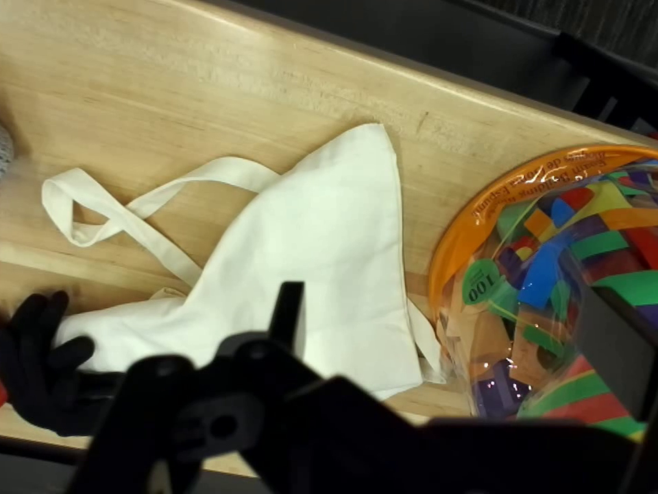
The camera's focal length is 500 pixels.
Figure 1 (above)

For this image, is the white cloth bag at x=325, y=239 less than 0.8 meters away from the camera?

yes

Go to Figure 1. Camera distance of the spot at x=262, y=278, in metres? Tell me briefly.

Depth: 0.439 meters.

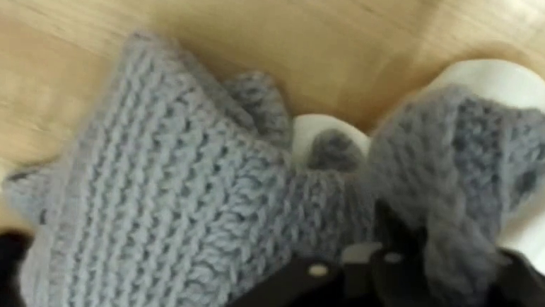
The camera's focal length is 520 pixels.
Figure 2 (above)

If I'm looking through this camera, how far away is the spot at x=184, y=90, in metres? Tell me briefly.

Roughly 0.179 meters.

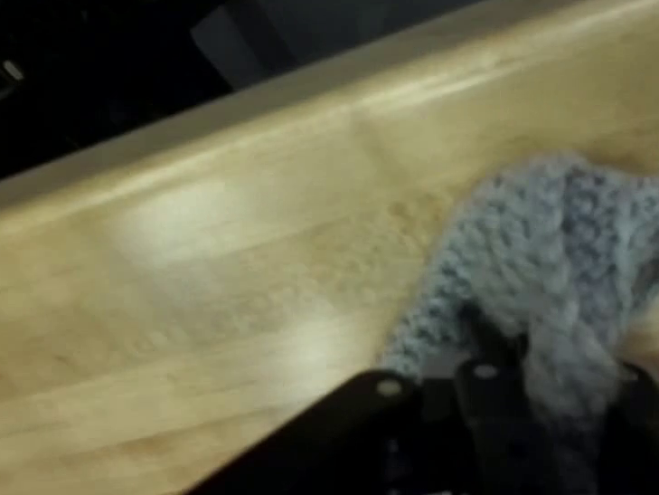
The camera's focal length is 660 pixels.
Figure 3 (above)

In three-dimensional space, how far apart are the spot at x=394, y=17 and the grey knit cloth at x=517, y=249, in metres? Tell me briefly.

Straight line: 1.039 meters.

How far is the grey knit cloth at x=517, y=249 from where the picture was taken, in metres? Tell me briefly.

Depth: 0.132 meters.

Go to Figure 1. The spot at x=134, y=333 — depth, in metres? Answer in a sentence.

The camera is 0.460 meters from the spot at x=134, y=333.

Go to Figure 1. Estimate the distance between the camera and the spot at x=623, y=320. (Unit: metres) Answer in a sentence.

Its depth is about 0.133 meters.

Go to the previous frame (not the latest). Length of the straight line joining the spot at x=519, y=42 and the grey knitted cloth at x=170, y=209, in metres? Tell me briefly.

Around 0.141 meters.

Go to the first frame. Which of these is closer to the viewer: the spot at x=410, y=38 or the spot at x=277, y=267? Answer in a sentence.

That would be the spot at x=277, y=267.

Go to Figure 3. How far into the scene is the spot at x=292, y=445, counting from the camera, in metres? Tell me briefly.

Around 0.102 meters.

